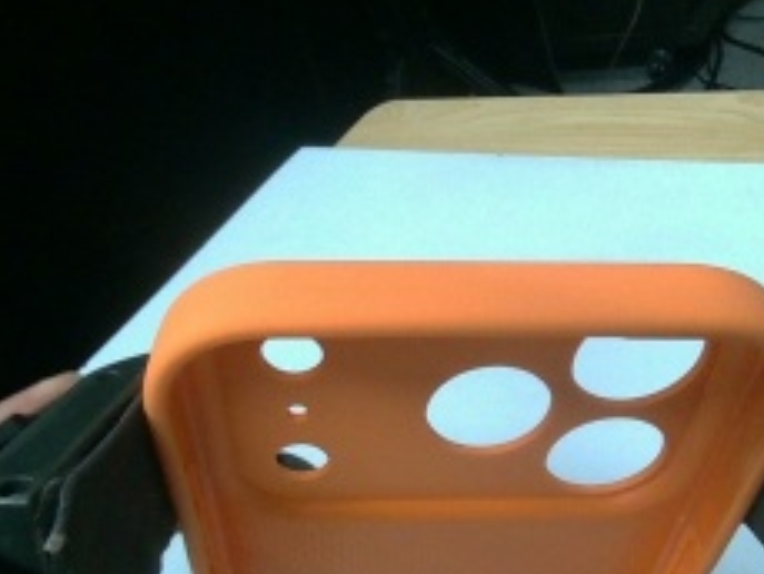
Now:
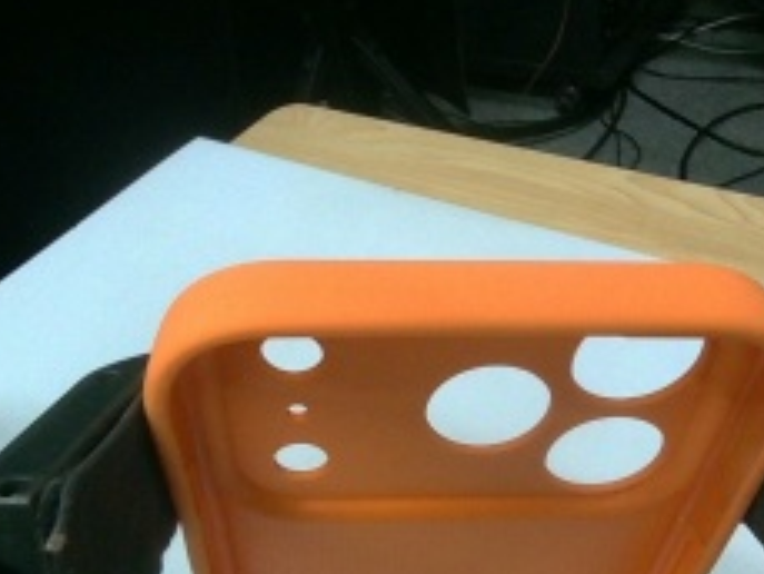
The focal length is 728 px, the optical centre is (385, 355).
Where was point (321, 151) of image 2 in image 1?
[421, 138]
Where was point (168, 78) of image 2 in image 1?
[263, 116]
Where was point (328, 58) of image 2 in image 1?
[410, 69]
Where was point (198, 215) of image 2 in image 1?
[315, 214]
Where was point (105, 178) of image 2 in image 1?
[219, 219]
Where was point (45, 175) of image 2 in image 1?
[166, 224]
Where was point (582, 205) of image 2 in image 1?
[695, 134]
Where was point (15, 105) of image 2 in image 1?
[132, 163]
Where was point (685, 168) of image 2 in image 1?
out of view
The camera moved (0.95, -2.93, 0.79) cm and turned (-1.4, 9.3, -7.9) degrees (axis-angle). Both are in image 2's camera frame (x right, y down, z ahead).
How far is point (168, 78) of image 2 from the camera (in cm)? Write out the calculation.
In image 1: (263, 116)
Lens distortion: small
With the camera's turn undone = (263, 116) rotated by (1.4, -9.3, 7.9) degrees = (173, 63)
Parallax in y = 63 − 78 = -15 px
Pixels from centre = 63 − 355 = -292 px
Depth = (focal length × move down − pixels from centre × move ahead) / parallax = (728 × (-2.93) − (-292) × 0.79) / (-15) = (-2133.04 − (-230.68)) / (-15) = -1902.36 / (-15) = 126.8 cm
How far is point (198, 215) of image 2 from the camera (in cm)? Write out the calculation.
In image 1: (315, 214)
Lens distortion: small
With the camera's turn undone = (315, 214) rotated by (1.4, -9.3, 7.9) degrees = (215, 174)
Parallax in y = 174 − 215 = -41 px
Pixels from centre = 174 − 355 = -181 px
Depth = (focal length × move down − pixels from centre × move ahead) / parallax = (728 × (-2.93) − (-181) × 0.79) / (-41) = (-2133.04 − (-142.99)) / (-41) = -1990.05 / (-41) = 48.5 cm
